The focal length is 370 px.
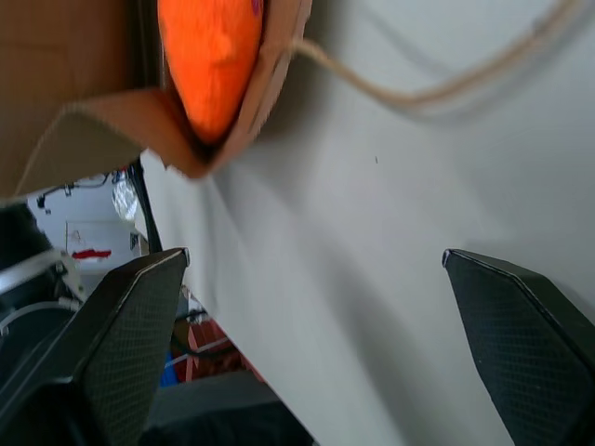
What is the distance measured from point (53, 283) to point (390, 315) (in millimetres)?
264

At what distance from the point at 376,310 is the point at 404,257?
2.7 cm

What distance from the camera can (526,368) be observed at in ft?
0.222

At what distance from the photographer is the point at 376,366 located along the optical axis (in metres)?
0.138

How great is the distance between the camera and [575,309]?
0.211 feet

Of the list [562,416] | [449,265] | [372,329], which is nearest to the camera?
[562,416]

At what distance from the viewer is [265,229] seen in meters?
0.199

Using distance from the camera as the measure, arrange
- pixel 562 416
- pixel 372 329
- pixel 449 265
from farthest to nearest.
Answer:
1. pixel 372 329
2. pixel 449 265
3. pixel 562 416

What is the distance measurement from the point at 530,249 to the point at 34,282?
1.019 ft

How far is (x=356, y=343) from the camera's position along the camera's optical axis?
0.480ft

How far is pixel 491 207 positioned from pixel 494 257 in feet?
0.043

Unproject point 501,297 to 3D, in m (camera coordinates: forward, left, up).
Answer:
(0.075, -0.043, -0.016)

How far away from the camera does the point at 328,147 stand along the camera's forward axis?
14.1 cm

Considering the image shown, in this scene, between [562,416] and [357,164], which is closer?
[562,416]

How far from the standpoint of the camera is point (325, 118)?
0.140 meters

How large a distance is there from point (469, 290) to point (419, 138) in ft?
0.145

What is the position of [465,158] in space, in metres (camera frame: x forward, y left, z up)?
(0.095, -0.045, 0.016)

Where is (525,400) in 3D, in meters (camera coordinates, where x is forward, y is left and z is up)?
(0.068, -0.044, -0.034)

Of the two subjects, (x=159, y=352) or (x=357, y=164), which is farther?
(x=357, y=164)

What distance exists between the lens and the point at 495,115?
0.281 ft

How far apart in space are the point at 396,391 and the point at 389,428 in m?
0.015

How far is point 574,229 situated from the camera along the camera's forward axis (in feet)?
0.263

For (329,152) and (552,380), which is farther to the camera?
(329,152)
